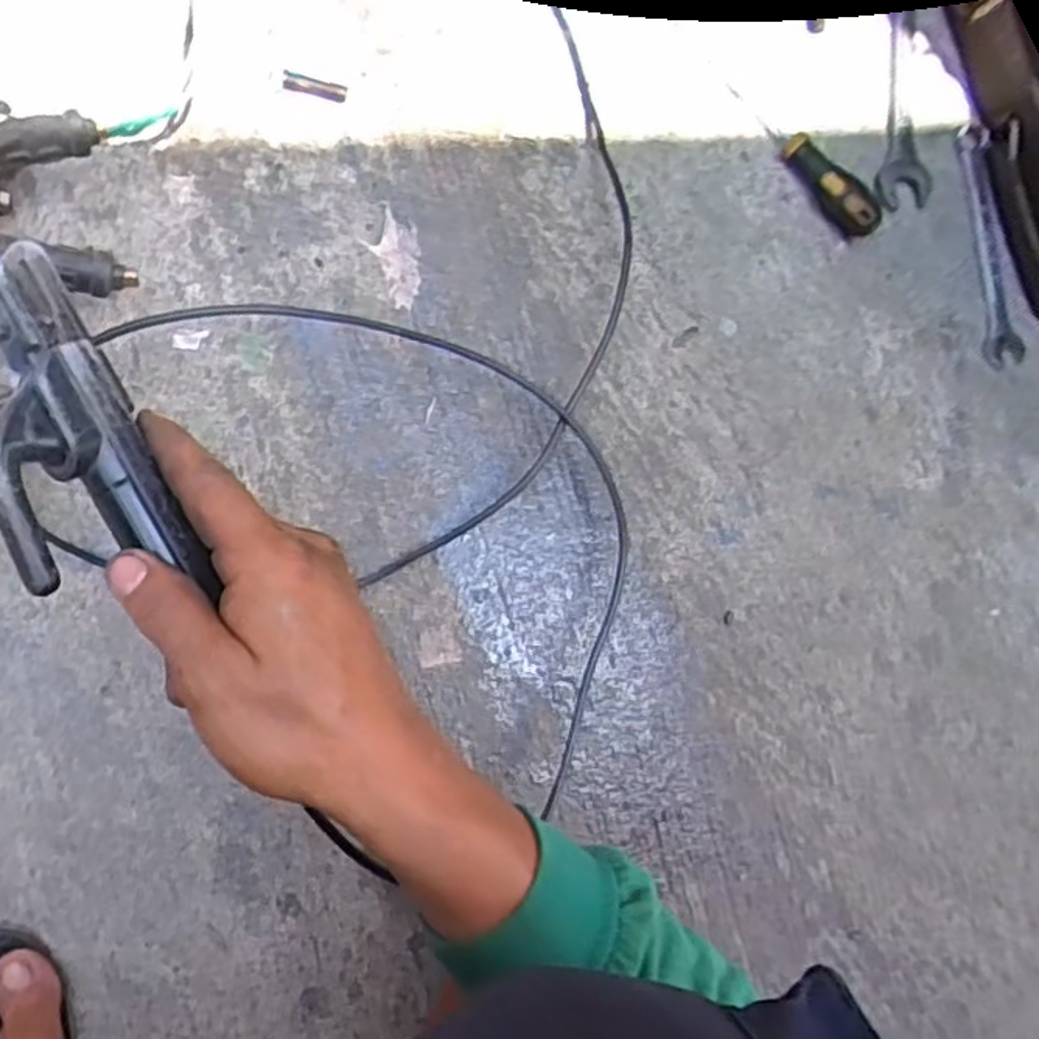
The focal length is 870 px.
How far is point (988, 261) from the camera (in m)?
0.59
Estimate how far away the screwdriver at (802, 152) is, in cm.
55.1
